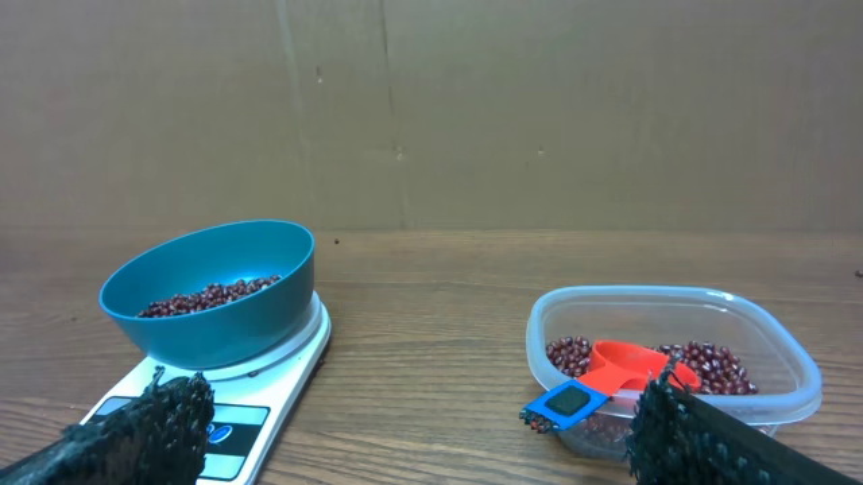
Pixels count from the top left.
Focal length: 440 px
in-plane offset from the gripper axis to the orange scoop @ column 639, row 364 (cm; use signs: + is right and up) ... (13.8, -12.1)
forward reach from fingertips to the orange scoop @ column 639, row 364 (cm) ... 15.5
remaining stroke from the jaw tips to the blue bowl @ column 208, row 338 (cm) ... 17.9
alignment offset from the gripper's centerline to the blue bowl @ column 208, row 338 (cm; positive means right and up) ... (-15.6, -12.0)
